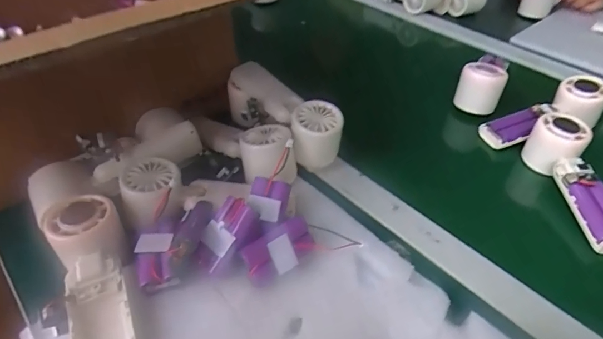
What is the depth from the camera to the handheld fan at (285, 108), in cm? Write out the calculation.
Edges: (227, 83), (340, 145)
Actual size across the line of sight: about 15.0 cm
Apparent size = sqrt((340 - 227)^2 + (145 - 83)^2) = 129 px
Focal length: about 410 px
Depth = focal length * actual size / apparent size = 410 * 15.0 / 129 = 47.7 cm
